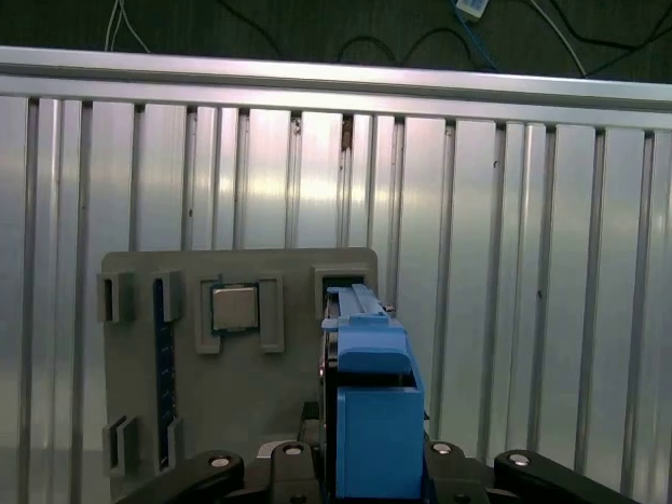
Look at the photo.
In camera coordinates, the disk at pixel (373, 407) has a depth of 4.2 inches.
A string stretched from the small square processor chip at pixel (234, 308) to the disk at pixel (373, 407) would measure 8.8 inches.
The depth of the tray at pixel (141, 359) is 12.5 inches.
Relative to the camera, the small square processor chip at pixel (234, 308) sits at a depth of 12.3 inches.
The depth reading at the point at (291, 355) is 12.7 inches.
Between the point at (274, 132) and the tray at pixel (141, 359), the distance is 7.9 inches.
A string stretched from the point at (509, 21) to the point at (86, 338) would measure 51.0 inches.
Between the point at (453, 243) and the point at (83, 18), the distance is 50.7 inches.
